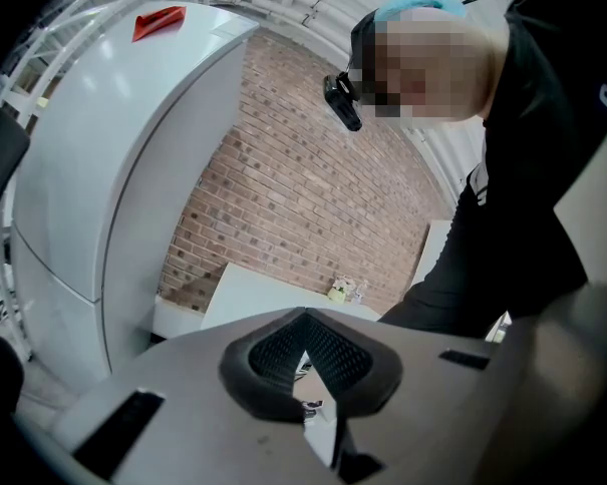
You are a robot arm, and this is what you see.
**Answer this for the image: the spot at pixel <378, 121> closer to the camera than the spot at pixel <250, 160>? (yes/no)**
No

**how far away is the spot at pixel <188, 239> from the camera in this shot
A rough figure will do. Spell it out.**
Seventy-two centimetres

**What's farther from the viewpoint: the spot at pixel <298, 130> or the spot at pixel <378, 285>?**
The spot at pixel <378, 285>

**Say the depth of the spot at pixel <389, 211>. A rough figure will do. Spell it out.**
One hundred twenty-four centimetres

**How far apart are the spot at pixel <250, 160> and the spot at pixel <378, 285> in real space, point to point? A rough figure will do. Spell it out.**
One hundred forty-five centimetres

**I want to know how far the spot at pixel <203, 257> is from the camera. A rough figure will do. Spell it out.**
Seventy-six centimetres

